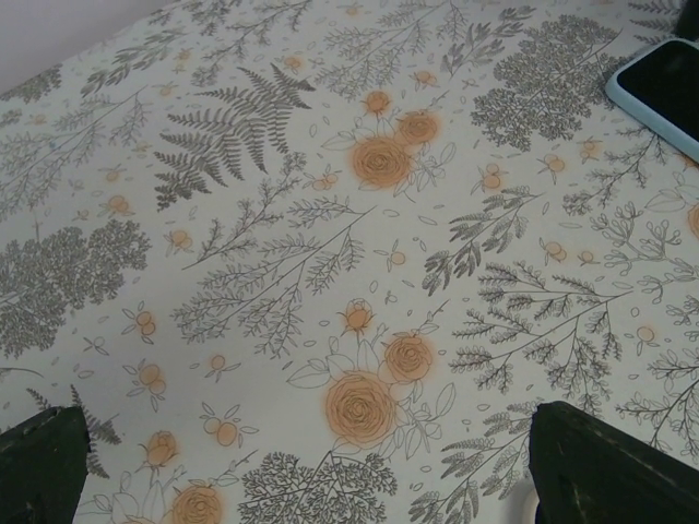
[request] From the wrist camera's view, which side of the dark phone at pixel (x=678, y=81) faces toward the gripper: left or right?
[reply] left
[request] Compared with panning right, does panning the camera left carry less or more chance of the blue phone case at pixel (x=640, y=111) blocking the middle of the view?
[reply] less
